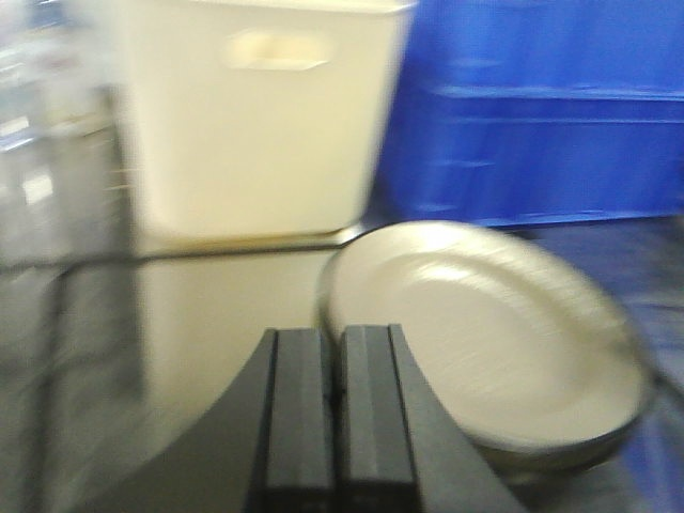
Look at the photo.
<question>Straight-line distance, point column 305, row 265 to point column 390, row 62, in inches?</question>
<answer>8.2 in</answer>
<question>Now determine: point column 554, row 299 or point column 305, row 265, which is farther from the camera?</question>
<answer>point column 305, row 265</answer>
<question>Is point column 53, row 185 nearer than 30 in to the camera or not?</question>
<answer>yes</answer>
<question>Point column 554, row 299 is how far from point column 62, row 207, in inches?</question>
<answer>19.5 in</answer>
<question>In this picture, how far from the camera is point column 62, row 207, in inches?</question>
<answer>22.3 in</answer>
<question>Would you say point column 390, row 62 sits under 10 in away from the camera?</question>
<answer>no</answer>
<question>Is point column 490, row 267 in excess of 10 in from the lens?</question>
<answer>yes</answer>
